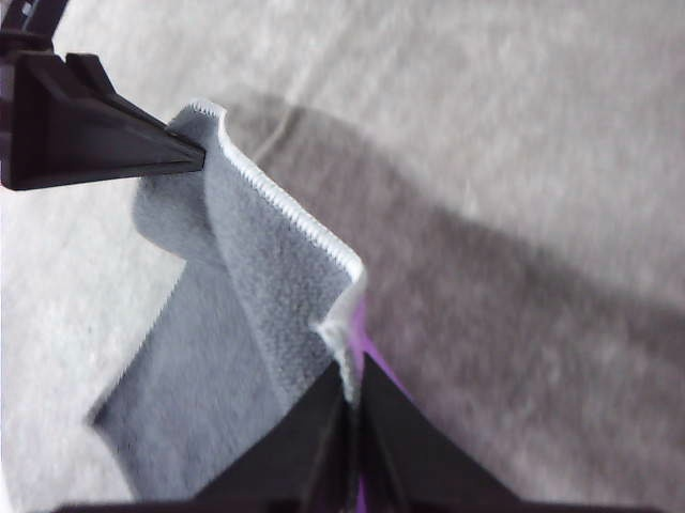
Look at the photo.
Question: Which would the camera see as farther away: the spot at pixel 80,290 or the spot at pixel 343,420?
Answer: the spot at pixel 80,290

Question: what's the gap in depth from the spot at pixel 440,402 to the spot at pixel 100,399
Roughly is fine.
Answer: 155 millimeters

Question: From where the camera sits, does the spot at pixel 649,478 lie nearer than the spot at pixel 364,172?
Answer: yes

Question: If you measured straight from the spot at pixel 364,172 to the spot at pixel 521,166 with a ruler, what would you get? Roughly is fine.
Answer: 74 millimeters

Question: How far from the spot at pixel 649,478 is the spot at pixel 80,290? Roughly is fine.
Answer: 400 millimeters

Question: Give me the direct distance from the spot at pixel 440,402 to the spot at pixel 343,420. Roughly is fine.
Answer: 80 millimeters

